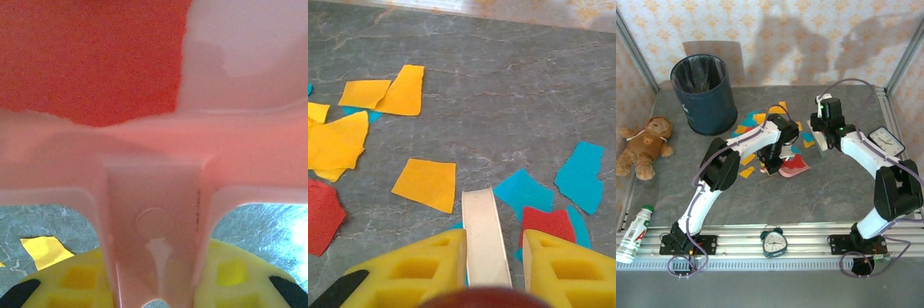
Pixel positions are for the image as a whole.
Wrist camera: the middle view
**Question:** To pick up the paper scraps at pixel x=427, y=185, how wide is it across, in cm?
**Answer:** 5.7cm

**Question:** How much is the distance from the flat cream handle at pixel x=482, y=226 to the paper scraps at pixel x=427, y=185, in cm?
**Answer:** 12.1cm

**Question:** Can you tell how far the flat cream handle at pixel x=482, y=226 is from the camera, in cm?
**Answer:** 16.1cm

